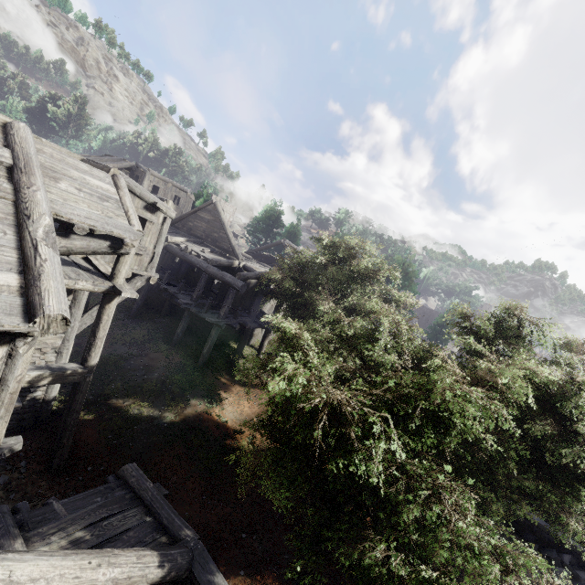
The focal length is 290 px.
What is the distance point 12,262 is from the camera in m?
5.13

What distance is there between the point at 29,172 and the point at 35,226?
68.6 inches

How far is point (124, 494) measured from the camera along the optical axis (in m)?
6.01

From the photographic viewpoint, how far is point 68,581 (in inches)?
125

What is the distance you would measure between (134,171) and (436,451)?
31.9 meters

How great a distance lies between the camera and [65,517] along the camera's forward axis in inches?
202

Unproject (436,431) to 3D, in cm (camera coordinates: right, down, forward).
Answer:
(270, 262, 549)

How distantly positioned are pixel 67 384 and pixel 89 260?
623 cm

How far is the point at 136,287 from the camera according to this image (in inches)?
451

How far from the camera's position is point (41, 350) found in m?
9.62

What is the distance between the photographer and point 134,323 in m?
18.2

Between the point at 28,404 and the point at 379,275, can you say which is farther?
the point at 379,275

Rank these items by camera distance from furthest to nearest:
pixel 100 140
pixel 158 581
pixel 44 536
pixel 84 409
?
1. pixel 100 140
2. pixel 84 409
3. pixel 44 536
4. pixel 158 581

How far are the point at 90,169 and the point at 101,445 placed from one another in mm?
9252

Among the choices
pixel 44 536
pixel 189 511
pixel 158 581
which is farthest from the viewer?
pixel 189 511

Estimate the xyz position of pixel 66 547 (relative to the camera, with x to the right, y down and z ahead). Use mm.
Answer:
(-3574, 4036, 4621)

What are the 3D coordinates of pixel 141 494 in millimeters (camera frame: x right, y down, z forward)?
(-3123, 4180, 6039)

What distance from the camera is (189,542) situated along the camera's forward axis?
17.1ft

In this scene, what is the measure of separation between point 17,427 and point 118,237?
7.97 m

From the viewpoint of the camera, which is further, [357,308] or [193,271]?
[193,271]

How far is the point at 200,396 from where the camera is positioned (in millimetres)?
13562

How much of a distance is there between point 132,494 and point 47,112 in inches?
2869

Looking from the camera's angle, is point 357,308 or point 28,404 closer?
point 28,404
